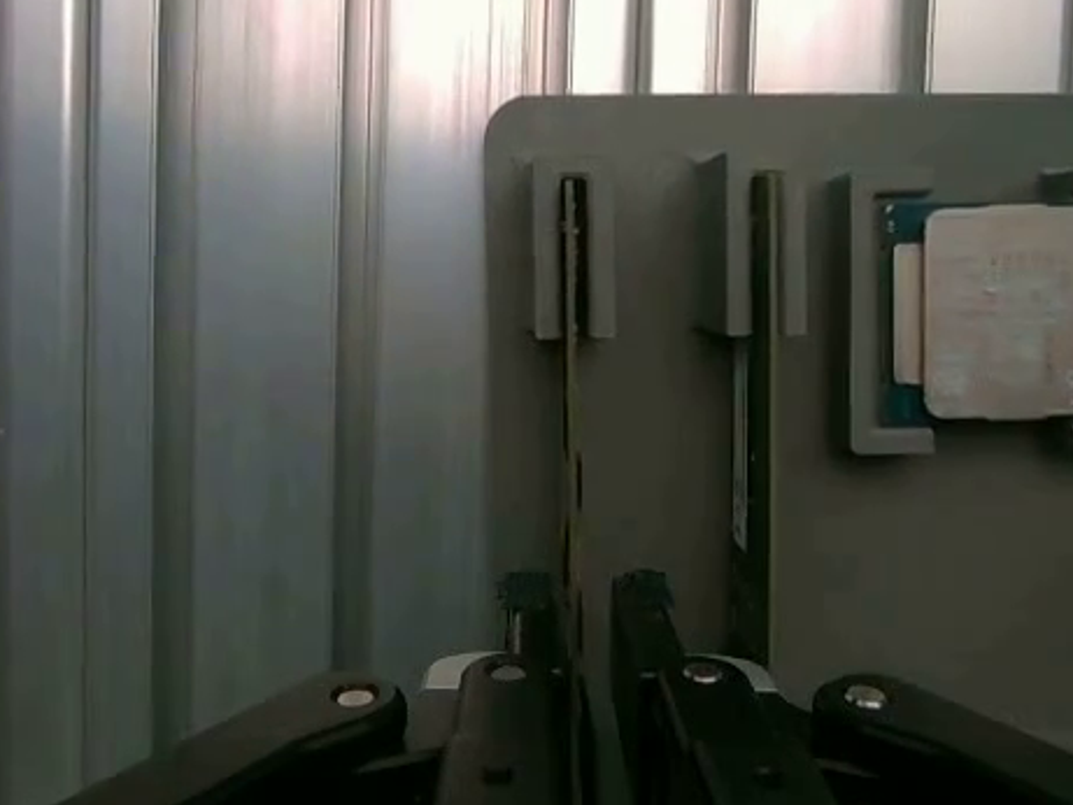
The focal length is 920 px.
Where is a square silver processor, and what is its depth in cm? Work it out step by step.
Location: (1025, 305)
Endpoints: (1021, 205), (1021, 419)
Size in the image = 419 − 205 = 214 px
True size ≈ 4.3 cm
Distance from the camera = focal length × true size ÷ size in the image = 920 × 4.3 ÷ 214 = 18.5 cm
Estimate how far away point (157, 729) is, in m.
0.202
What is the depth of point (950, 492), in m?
0.197
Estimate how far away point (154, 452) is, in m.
0.200
